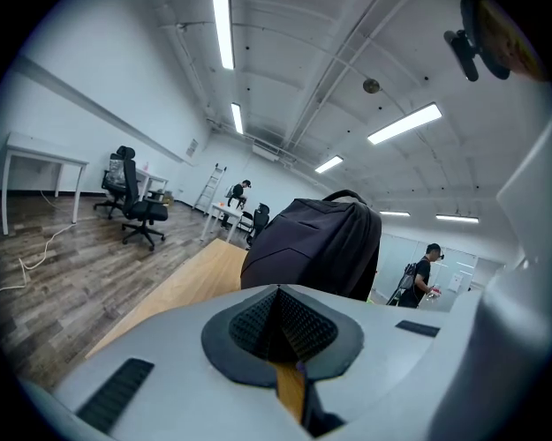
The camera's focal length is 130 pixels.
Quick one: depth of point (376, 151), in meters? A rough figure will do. Somewhere near 2.79 m.
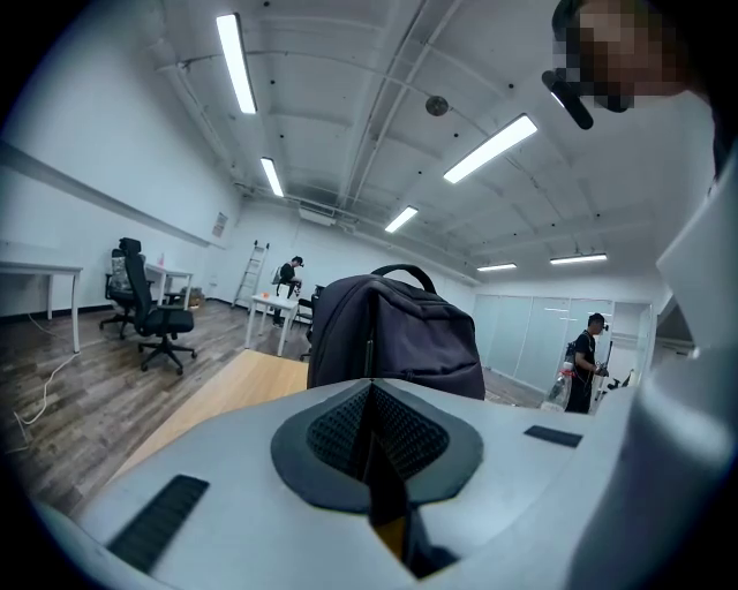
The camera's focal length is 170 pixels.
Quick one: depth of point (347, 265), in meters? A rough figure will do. Somewhere near 4.75 m.
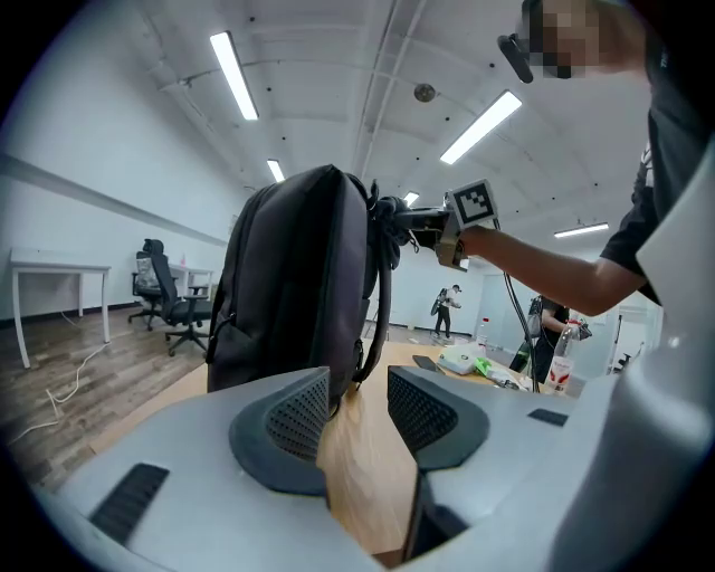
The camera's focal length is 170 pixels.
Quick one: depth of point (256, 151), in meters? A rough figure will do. Somewhere near 2.65 m.
